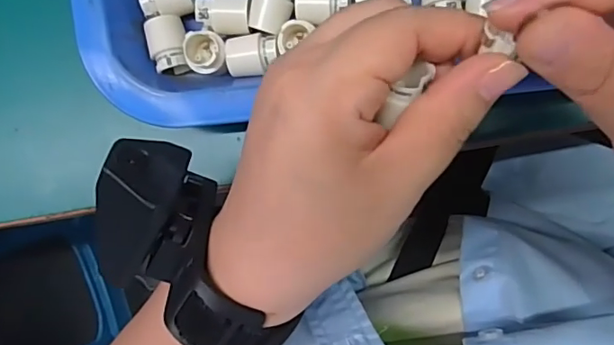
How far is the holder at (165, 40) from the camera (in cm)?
27.2
